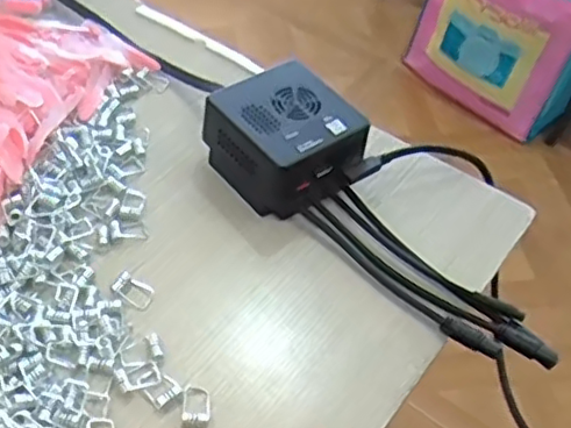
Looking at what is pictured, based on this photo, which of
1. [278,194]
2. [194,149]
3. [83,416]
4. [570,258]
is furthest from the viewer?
[570,258]

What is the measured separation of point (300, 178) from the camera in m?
0.430

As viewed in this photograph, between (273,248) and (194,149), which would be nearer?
(273,248)

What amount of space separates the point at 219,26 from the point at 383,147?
1.342 meters

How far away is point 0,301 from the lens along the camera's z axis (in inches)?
14.31

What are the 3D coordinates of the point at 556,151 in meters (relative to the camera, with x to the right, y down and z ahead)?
(0.575, -0.128, 1.601)

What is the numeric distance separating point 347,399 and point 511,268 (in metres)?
1.113

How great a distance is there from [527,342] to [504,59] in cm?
125.2

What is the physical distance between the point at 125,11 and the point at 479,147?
4.088ft

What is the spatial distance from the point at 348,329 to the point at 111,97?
23.3 cm

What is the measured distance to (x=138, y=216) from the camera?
16.66 inches

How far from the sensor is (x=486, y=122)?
1.645m

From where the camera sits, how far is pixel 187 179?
454mm

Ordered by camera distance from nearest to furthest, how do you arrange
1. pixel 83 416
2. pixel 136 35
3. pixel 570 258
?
pixel 83 416, pixel 136 35, pixel 570 258

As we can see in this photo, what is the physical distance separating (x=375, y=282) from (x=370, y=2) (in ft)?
5.263

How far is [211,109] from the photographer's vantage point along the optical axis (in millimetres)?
435

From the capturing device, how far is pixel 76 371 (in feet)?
1.140

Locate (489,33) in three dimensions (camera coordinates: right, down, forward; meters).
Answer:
(0.407, -0.362, 1.525)

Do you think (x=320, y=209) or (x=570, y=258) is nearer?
(x=320, y=209)

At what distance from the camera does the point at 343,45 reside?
1.742 meters

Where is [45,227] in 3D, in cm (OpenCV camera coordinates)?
(-14.1, 0.7, 40.1)

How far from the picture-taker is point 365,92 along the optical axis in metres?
1.725
